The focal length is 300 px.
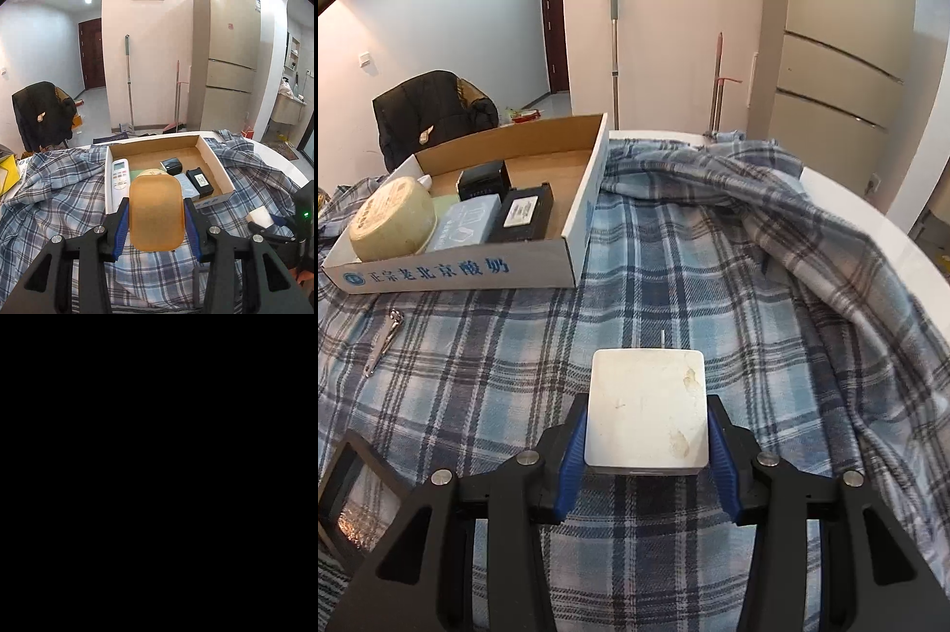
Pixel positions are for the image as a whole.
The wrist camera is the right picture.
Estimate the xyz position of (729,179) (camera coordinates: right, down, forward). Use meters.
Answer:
(0.058, -0.085, 0.164)

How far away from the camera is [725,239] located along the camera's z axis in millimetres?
189

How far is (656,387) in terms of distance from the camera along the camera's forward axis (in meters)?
0.110

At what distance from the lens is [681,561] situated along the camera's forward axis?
0.087 metres

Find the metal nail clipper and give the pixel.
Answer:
(382, 341)

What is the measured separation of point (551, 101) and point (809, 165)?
3388 mm

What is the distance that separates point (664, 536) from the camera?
0.311 ft

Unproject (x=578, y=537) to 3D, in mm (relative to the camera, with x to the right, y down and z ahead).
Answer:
(-23, 88, 95)

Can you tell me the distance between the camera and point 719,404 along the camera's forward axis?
10.7 cm

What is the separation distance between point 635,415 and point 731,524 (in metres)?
0.063

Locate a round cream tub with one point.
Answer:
(393,225)

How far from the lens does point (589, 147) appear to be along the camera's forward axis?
0.261 metres

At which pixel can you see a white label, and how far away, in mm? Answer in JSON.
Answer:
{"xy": [526, 212], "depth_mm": 185}

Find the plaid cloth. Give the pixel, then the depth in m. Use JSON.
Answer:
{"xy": [743, 311], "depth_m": 0.155}

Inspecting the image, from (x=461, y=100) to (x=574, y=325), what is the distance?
4.902ft

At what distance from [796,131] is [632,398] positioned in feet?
3.993

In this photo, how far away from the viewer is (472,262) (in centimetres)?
14.8

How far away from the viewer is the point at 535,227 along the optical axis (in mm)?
176

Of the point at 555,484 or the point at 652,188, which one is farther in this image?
the point at 652,188

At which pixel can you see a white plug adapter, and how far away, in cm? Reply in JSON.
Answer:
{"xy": [645, 414], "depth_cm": 10.4}

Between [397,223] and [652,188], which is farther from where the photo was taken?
[652,188]

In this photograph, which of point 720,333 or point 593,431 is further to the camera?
point 720,333
